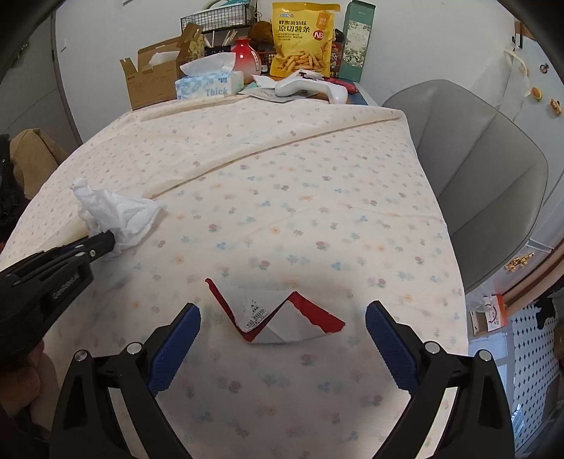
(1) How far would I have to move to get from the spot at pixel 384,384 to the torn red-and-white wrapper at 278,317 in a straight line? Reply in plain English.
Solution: It's about 0.087 meters.
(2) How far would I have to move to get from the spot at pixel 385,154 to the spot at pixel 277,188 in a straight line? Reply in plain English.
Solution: It's about 0.179 meters.
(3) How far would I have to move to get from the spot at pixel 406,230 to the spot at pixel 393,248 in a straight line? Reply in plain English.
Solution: It's about 0.031 meters.
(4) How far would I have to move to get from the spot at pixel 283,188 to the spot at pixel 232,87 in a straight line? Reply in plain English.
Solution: It's about 0.334 meters.
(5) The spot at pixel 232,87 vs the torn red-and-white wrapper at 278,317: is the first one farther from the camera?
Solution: yes
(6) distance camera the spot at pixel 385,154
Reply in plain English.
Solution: Estimated at 0.268 meters.
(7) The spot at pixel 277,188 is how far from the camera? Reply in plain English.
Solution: 0.210 meters.
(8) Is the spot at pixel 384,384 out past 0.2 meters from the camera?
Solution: no
